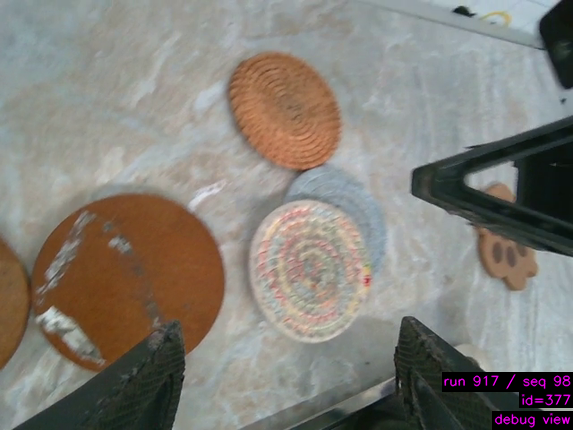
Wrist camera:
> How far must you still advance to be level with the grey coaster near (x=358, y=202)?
Only counting the approach direction, the grey coaster near (x=358, y=202) is forward of the fingertip plane by 21.6 cm.
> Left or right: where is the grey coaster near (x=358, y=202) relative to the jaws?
Aligning the TCP with the grey coaster near (x=358, y=202) requires a shift to the right.
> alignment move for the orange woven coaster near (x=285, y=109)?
In the plane normal to the approach direction, the tool must move to align with the orange woven coaster near (x=285, y=109) by 0.3 cm left and 1.6 cm up.
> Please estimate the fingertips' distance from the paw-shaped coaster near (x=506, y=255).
The gap between the jaw tips and the paw-shaped coaster near (x=506, y=255) is about 39.9 cm.
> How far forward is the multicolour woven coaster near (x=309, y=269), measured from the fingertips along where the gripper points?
Along where the gripper points, the separation between its tips and the multicolour woven coaster near (x=309, y=269) is 15.4 cm.
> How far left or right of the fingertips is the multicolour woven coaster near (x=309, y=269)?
The TCP must translate sideways to align with the multicolour woven coaster near (x=309, y=269), by 1.6 cm right.
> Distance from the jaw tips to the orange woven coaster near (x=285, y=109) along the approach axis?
The axial distance from the jaws to the orange woven coaster near (x=285, y=109) is 23.8 cm.
